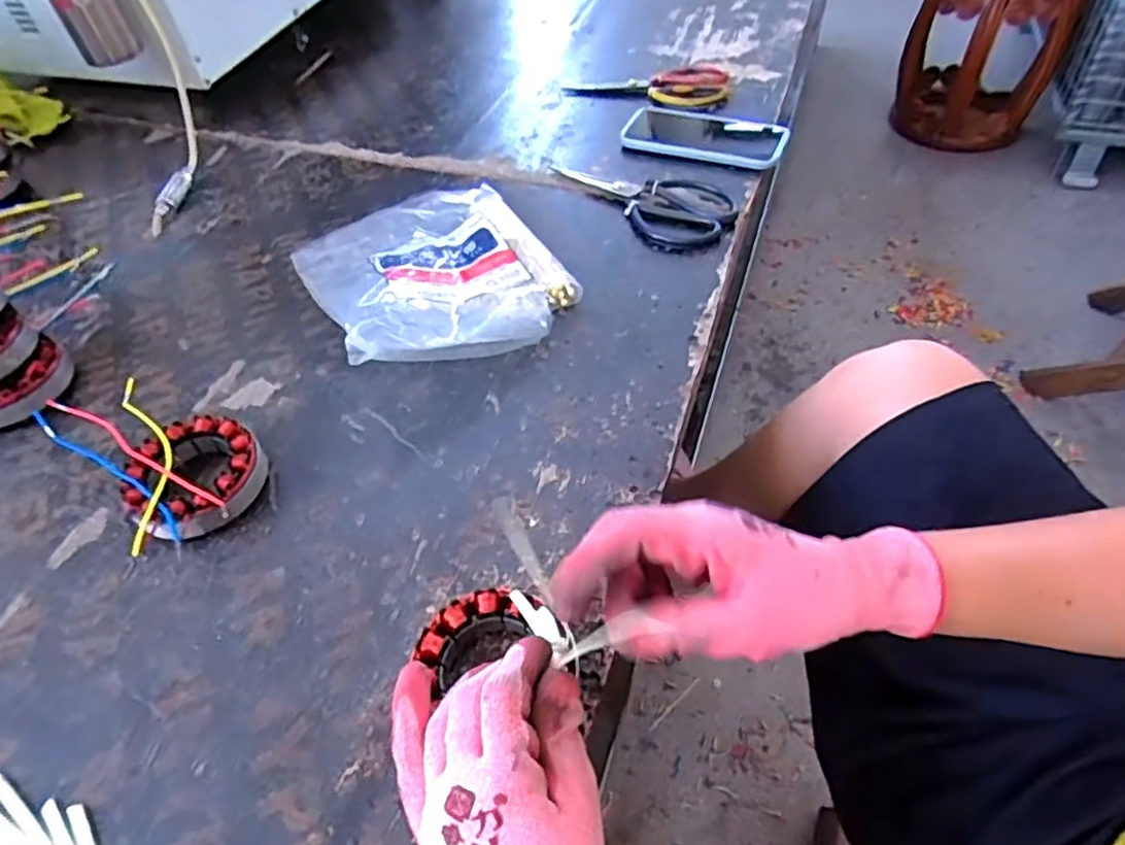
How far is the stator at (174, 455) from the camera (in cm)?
47.0
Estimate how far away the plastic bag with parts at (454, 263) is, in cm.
57.8
